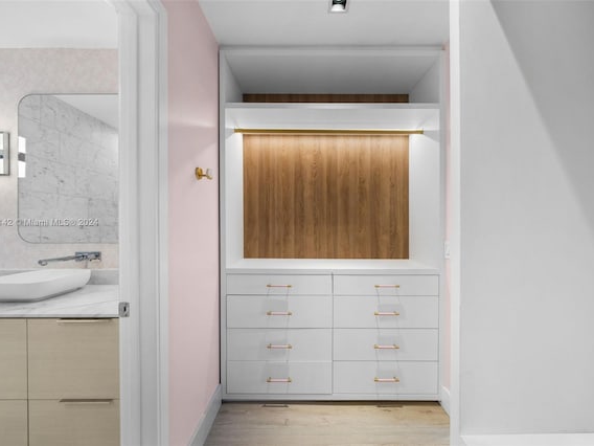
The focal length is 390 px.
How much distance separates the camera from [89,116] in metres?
2.51

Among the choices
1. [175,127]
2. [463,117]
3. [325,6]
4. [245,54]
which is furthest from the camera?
[245,54]

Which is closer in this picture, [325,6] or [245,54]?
[325,6]

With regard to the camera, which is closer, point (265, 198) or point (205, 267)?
point (205, 267)

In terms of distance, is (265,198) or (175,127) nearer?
(175,127)

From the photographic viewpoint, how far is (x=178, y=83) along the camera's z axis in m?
1.79

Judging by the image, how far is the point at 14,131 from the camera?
7.96 ft

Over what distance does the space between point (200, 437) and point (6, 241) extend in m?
1.71

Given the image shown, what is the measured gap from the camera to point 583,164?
0.69m

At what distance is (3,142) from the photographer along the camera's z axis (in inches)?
94.4

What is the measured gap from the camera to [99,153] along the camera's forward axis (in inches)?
99.2

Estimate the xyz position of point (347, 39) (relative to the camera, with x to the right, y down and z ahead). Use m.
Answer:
(0.33, -1.19, 2.51)

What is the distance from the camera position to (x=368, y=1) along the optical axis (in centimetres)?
208

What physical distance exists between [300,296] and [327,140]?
142cm

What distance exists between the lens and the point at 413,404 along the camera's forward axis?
8.72 ft

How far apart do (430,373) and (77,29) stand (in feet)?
10.3

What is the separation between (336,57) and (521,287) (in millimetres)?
2320

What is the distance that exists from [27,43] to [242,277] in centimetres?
200

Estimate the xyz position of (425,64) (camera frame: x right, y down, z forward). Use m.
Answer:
(0.91, -1.13, 2.75)

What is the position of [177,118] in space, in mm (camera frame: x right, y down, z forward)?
(-546, -475, 1774)

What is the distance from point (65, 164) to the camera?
2.48 m

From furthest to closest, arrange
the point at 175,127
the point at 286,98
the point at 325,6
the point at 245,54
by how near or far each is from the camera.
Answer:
the point at 286,98
the point at 245,54
the point at 325,6
the point at 175,127

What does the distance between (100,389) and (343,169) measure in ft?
7.80
